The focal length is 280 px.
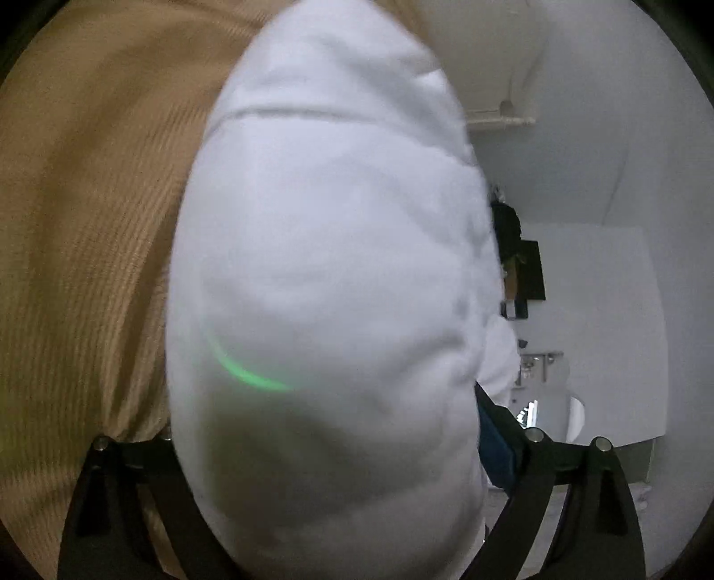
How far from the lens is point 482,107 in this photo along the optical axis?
1180mm

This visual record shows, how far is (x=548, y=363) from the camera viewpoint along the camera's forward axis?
5.077 feet

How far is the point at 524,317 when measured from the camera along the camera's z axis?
1.72m

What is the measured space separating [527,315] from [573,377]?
0.59 m

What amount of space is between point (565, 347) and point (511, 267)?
0.72 metres

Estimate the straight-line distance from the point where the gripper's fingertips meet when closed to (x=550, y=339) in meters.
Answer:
2.05

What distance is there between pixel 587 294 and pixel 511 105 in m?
1.45

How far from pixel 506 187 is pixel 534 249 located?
0.52 meters

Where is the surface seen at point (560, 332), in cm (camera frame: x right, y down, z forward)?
(149.8, 22.6, 157.5)

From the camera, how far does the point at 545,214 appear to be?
6.111ft

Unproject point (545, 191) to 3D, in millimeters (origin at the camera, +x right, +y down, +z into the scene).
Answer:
(1508, -863, 1648)

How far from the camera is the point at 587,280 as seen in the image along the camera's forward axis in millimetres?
1566

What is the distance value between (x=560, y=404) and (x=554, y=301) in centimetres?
76.0

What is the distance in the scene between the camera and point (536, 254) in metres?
1.76

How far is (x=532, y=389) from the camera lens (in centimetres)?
155.9

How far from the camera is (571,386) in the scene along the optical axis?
4.614ft

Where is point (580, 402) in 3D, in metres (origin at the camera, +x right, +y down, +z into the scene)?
(1.584, 0.703, 1.336)

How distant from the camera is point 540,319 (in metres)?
1.68

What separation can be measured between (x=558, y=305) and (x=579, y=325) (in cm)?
23.7
